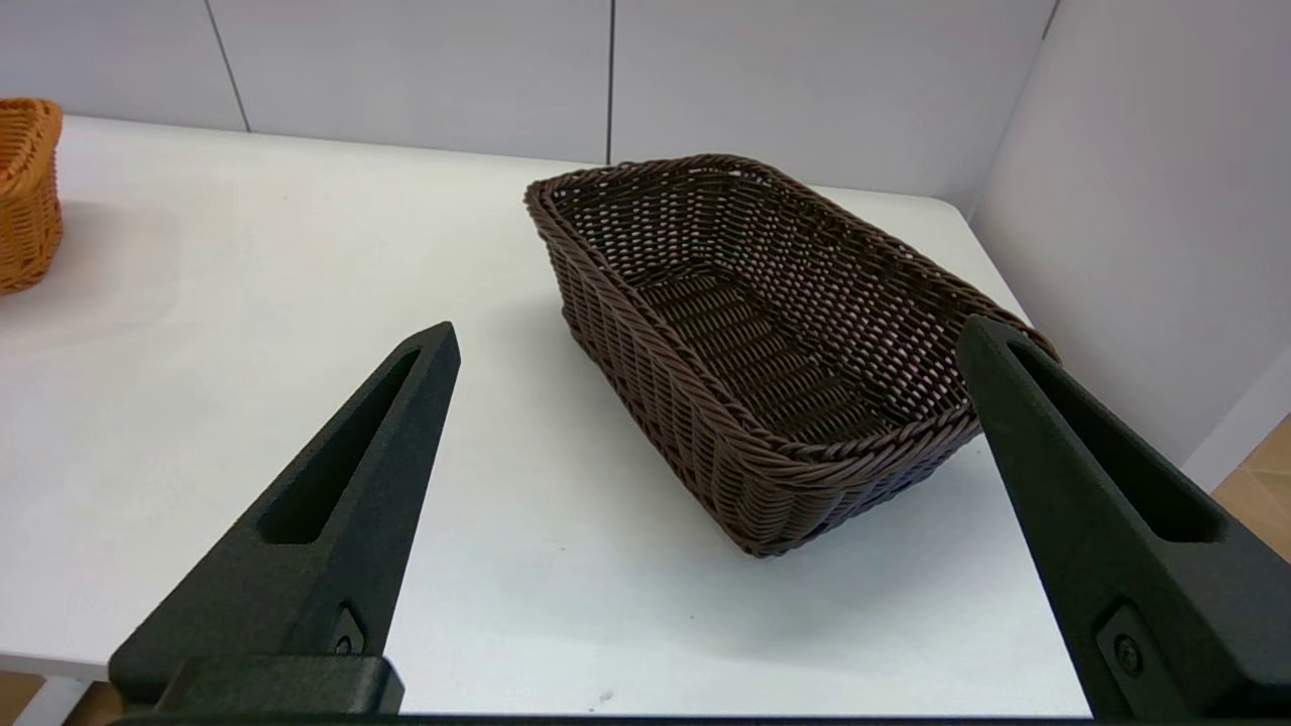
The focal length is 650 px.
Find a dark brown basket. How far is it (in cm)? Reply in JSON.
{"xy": [764, 319], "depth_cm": 46.9}
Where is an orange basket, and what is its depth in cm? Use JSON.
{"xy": [42, 122], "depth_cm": 46.4}
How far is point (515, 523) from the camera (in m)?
0.33
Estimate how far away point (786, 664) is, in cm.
28.3
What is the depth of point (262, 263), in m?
0.50
